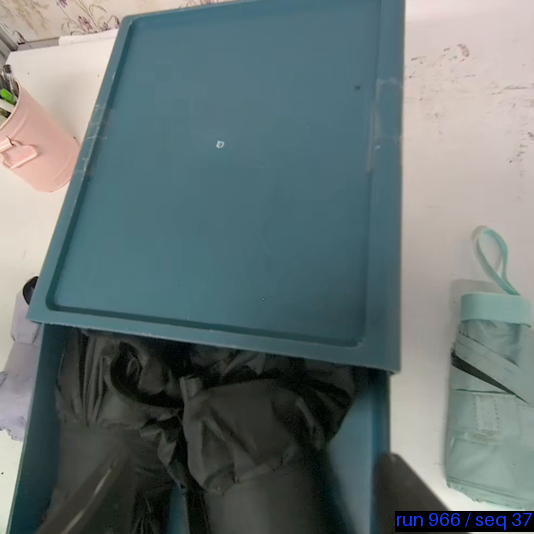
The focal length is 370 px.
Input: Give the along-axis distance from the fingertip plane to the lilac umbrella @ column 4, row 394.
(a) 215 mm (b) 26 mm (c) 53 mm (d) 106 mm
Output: (a)
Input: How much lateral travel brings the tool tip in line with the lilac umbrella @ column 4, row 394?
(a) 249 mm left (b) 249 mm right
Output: (a)
